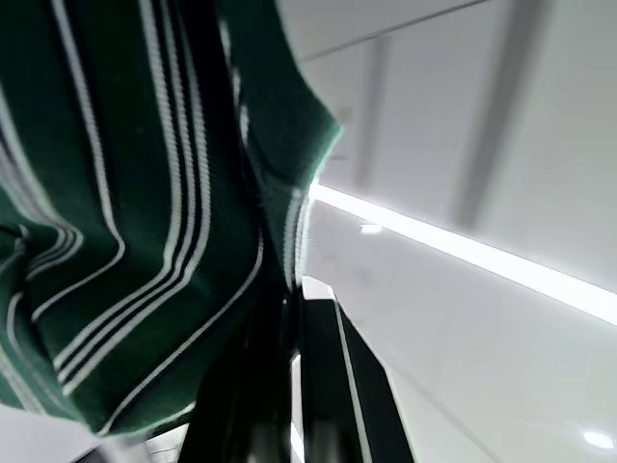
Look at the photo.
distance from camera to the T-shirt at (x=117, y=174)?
118 mm
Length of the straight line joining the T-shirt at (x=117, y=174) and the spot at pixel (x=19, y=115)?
43 mm
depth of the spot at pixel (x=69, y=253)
131 mm
